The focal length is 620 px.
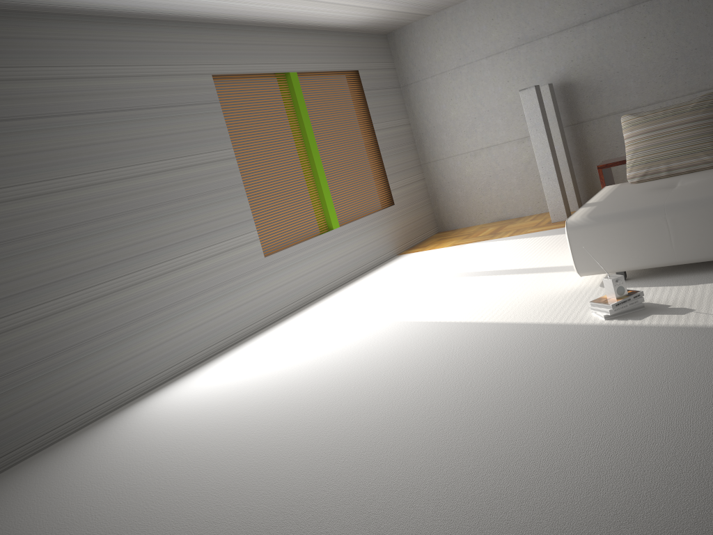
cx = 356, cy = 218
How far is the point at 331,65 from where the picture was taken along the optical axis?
799cm

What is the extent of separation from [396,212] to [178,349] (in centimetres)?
413

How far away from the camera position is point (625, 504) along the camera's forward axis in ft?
6.65

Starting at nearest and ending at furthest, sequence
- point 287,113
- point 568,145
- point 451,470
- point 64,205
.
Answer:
1. point 451,470
2. point 64,205
3. point 287,113
4. point 568,145

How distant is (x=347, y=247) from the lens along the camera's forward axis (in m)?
7.58

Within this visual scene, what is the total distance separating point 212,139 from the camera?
606 cm

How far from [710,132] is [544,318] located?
2398 mm

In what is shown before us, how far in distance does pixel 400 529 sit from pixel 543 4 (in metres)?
7.39

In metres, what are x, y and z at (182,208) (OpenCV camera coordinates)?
(-1.59, -0.09, 5.62)

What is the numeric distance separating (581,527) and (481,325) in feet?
7.82

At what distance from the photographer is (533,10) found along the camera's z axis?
814 cm

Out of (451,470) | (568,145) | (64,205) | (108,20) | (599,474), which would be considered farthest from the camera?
(568,145)

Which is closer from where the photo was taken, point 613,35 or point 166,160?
point 166,160

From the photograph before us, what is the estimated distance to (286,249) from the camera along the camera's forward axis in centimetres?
666

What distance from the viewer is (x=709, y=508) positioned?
6.25 ft

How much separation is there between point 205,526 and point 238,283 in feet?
11.4

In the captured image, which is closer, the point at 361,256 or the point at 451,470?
the point at 451,470

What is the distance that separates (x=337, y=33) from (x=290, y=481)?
21.5 ft

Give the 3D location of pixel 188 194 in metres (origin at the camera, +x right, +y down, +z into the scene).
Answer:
(-1.56, -0.22, 5.70)

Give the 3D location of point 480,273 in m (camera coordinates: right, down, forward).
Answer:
(1.20, 0.54, 5.99)

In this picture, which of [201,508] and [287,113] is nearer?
[201,508]

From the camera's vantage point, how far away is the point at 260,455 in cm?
320

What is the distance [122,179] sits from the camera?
517cm
